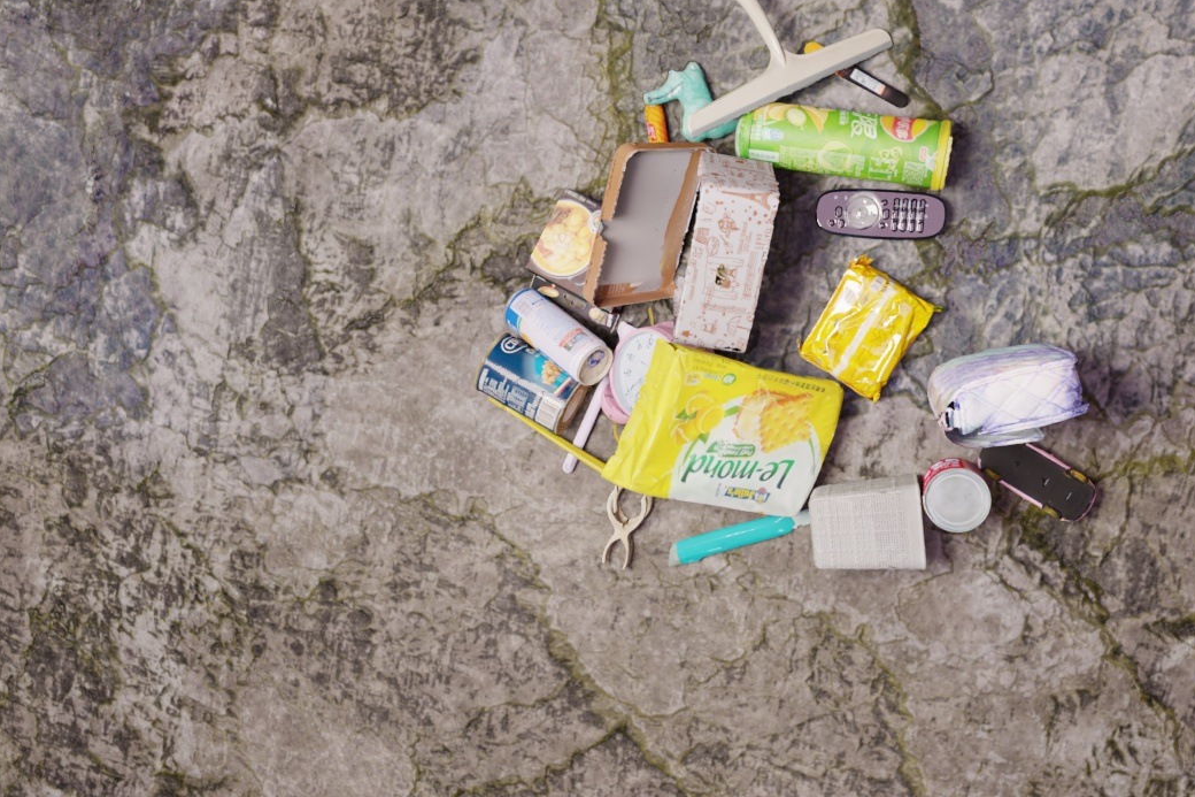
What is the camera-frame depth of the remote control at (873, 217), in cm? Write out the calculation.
Edge pixels: (816, 210), (946, 218)
Actual size across the line of sight ≈ 13.9 cm
Size in pixels = √((946 - 816)² + (218 - 210)²) = 130 px
Focal length ≈ 1050 px
Depth = focal length × actual size / size in pixels = 1050 × 13.9 / 130 = 112.3 cm
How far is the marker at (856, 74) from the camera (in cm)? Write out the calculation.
Edge pixels: (804, 46), (908, 105)
Actual size across the line of sight ≈ 12.7 cm
Size in pixels = √((908 - 804)² + (105 - 46)²) = 120 px
Depth = focal length × actual size / size in pixels = 1050 × 12.7 / 120 = 111.1 cm
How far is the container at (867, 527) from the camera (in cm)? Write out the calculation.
Edge pixels: (809, 521), (923, 521)
Actual size across the line of sight ≈ 12.1 cm
Size in pixels = 923 - 809 = 114 px
Depth = focal length × actual size / size in pixels = 1050 × 12.1 / 114 = 111.4 cm
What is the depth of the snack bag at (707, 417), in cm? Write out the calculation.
Edge pixels: (630, 411), (824, 458)
Actual size across the line of sight ≈ 20.8 cm
Size in pixels = √((824 - 630)² + (458 - 411)²) = 200 px
Depth = focal length × actual size / size in pixels = 1050 × 20.8 / 200 = 109.2 cm
